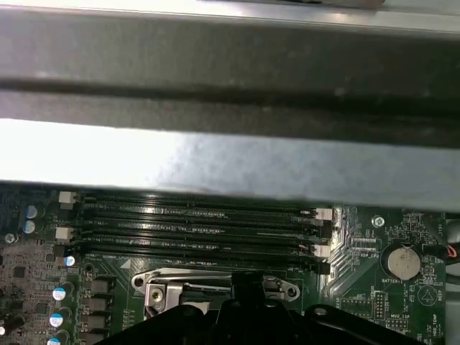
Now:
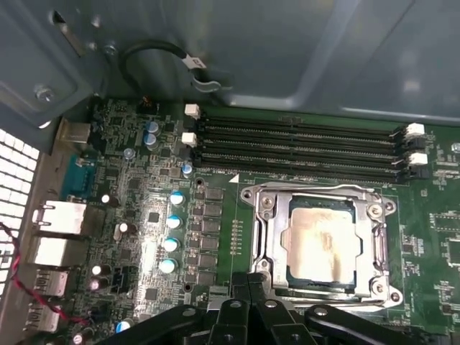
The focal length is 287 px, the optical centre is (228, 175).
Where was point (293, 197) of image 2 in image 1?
[185, 288]
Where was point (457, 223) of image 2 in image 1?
[365, 307]
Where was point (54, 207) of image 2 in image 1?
out of view
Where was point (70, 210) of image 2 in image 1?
out of view
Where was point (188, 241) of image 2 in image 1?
[78, 333]
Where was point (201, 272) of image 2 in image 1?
out of view
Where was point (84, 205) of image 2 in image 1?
out of view
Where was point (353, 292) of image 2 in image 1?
out of view
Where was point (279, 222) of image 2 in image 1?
hidden
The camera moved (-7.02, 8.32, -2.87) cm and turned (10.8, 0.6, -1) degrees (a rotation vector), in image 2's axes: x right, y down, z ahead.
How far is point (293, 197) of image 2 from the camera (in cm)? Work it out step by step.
In image 1: (185, 288)
Lens distortion: small
Without the rotation = (185, 288) rotated by (-10.8, -0.6, 1) degrees = (175, 356)
Shift in y = 356 − 197 = 159 px
Pixels from centre = 356 − 175 = 181 px
Depth = (focal length × move down − pixels from centre × move ahead) / shift = (287 × 8.32 − 181 × (-2.87)) / 159 = (2387.84 − (-519.47)) / 159 = 2907.31 / 159 = 18.3 cm
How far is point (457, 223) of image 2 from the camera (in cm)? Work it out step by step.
In image 1: (365, 307)
Lens distortion: small
Without the rotation = (365, 307) rotated by (-10.8, -0.6, 1) degrees = (374, 382)
Shift in y = 382 − 223 = 159 px
Pixels from centre = 382 − 175 = 207 px
Depth = (focal length × move down − pixels from centre × move ahead) / shift = (287 × 8.32 − 207 × (-2.87)) / 159 = (2387.84 − (-594.09)) / 159 = 2981.93 / 159 = 18.8 cm
